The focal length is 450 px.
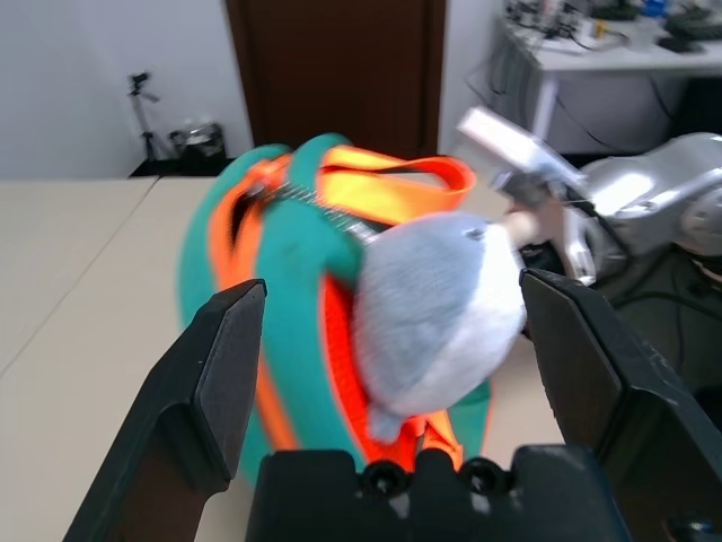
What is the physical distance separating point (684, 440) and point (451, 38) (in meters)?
2.025

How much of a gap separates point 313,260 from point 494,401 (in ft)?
0.911

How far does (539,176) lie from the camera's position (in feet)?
0.708

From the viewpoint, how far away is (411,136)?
1.997 m

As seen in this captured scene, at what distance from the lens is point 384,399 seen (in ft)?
0.599

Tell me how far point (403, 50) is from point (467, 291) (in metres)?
1.847

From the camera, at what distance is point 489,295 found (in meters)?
0.162

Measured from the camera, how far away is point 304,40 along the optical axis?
69.98 inches

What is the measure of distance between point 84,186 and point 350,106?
4.599 ft

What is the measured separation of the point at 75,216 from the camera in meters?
0.651

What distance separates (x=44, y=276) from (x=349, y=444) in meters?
0.532

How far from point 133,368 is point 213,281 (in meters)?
0.299

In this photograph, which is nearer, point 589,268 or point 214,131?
point 589,268

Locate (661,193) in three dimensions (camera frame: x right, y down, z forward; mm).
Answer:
(179, -47, 264)

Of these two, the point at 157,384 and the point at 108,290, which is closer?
the point at 157,384

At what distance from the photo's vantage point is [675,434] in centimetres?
6.7

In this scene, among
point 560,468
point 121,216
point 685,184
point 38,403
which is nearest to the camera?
point 560,468

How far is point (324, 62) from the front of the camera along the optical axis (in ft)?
5.999

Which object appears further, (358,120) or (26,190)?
(358,120)

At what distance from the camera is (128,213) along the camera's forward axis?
65.3 centimetres

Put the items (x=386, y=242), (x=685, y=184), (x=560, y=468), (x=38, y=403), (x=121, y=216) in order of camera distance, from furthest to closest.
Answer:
(x=121, y=216) > (x=38, y=403) > (x=685, y=184) > (x=386, y=242) > (x=560, y=468)

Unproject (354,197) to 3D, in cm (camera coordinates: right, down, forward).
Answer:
(-0.4, -3.5, 20.6)

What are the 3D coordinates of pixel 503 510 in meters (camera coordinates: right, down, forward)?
(0.018, 0.031, 0.057)
